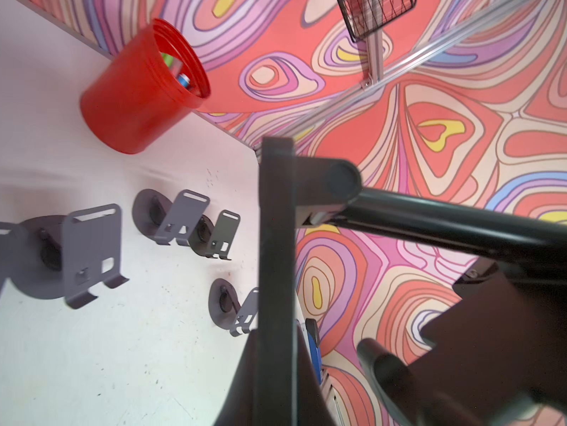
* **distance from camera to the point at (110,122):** 31.1 centimetres.
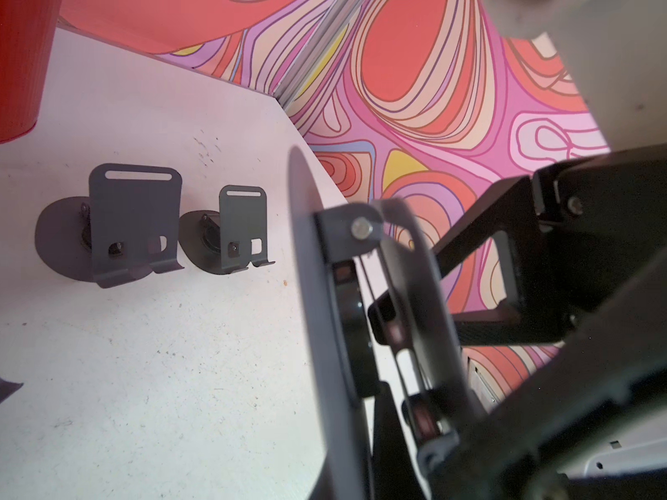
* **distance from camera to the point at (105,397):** 20.8 centimetres.
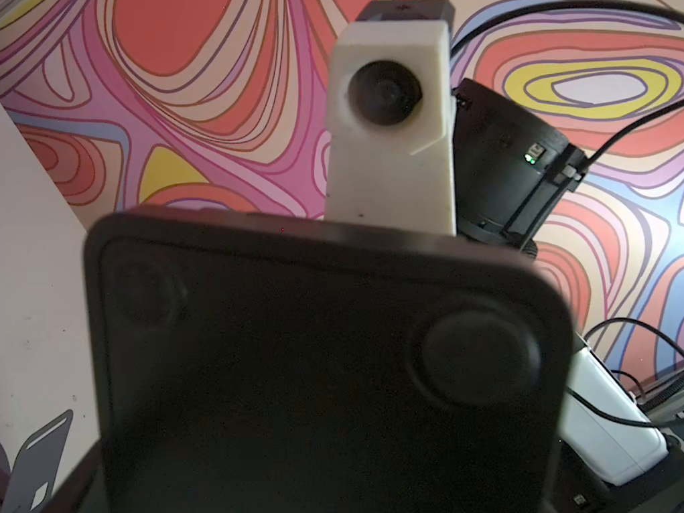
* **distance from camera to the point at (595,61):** 67.0 centimetres.
